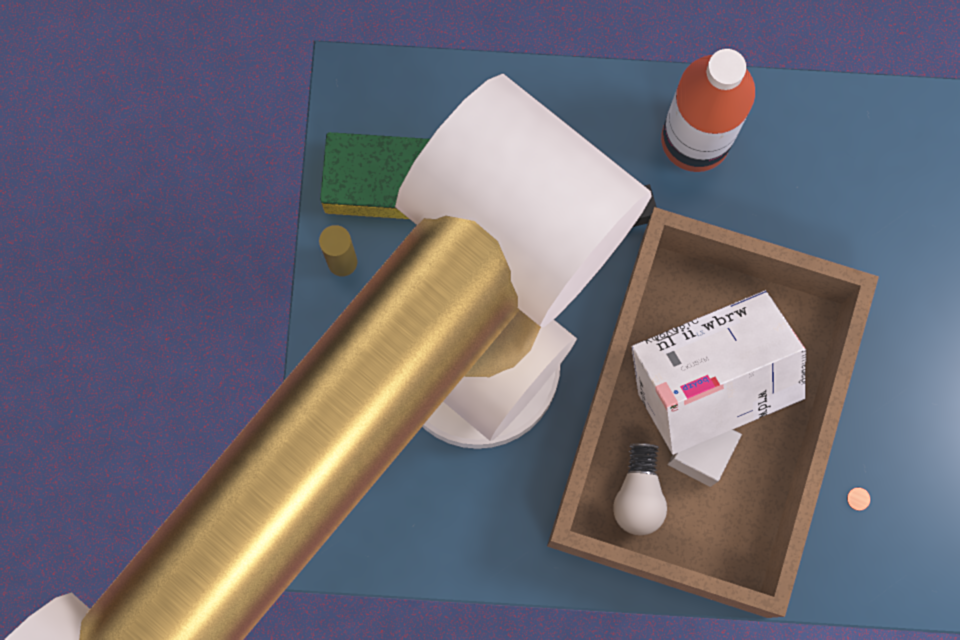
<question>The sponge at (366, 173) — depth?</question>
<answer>Around 4.5 feet</answer>
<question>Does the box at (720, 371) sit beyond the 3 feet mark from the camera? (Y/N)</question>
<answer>Y</answer>
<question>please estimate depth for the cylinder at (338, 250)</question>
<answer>Around 4.3 feet</answer>
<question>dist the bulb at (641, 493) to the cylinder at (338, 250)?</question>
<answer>Around 1.1 feet</answer>
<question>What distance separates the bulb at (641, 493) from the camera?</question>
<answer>Around 4.3 feet</answer>
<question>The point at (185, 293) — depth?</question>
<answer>Around 7.7 feet</answer>
